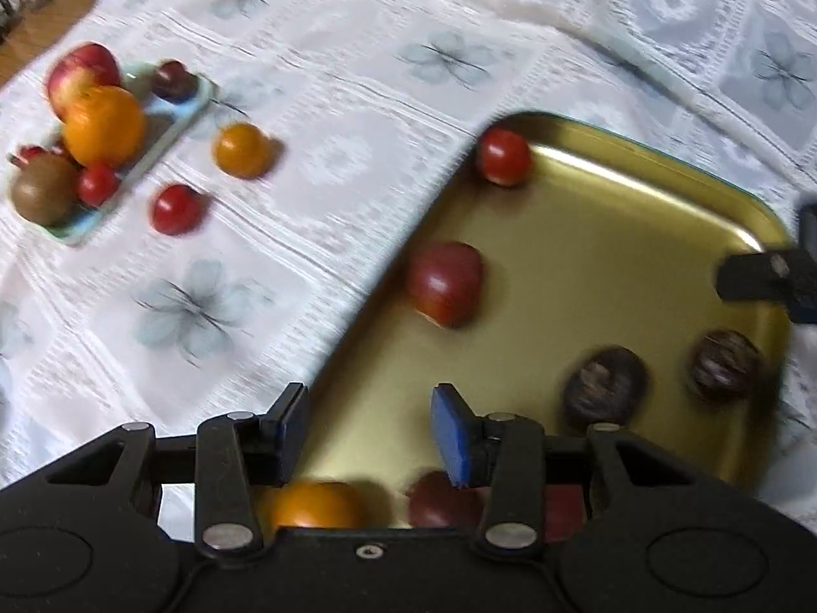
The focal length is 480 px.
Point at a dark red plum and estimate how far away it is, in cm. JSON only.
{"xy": [446, 282], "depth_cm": 22.8}
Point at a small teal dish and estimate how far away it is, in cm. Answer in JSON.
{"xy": [136, 151], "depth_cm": 35.3}
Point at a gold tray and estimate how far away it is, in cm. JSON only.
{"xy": [609, 222], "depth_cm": 26.2}
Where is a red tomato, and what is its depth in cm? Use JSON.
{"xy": [176, 208], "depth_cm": 29.3}
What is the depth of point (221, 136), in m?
0.302
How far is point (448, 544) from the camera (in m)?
0.060
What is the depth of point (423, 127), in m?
0.313
